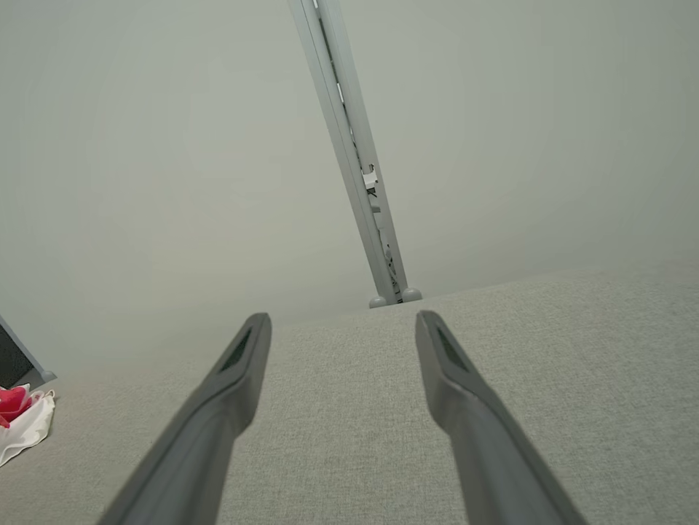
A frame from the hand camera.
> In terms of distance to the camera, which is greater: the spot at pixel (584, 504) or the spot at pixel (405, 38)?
The spot at pixel (405, 38) is more distant.
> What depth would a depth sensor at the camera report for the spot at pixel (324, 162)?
Roughly 663 mm from the viewpoint.
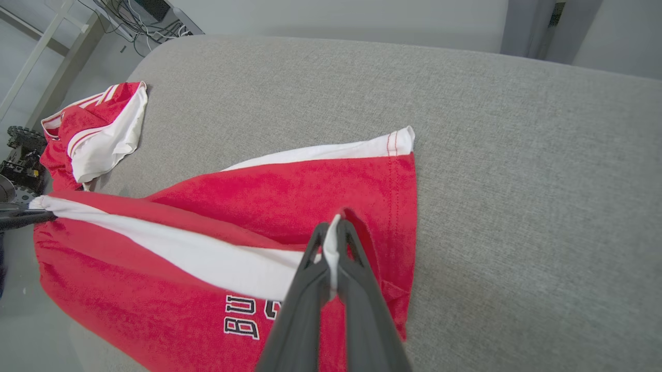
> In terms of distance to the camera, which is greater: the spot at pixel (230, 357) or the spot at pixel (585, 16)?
The spot at pixel (585, 16) is more distant.
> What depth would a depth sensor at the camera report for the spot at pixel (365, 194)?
Roughly 201 mm from the viewpoint.
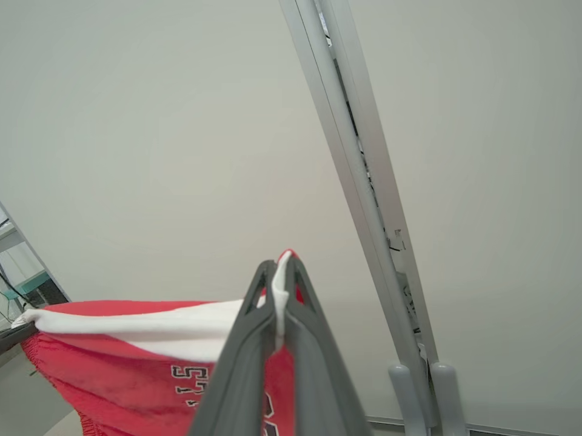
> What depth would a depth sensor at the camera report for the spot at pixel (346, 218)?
Roughly 462 mm from the viewpoint.
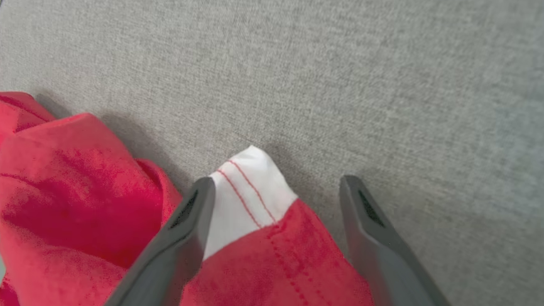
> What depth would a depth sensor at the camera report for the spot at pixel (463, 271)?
Roughly 93 mm from the viewpoint.
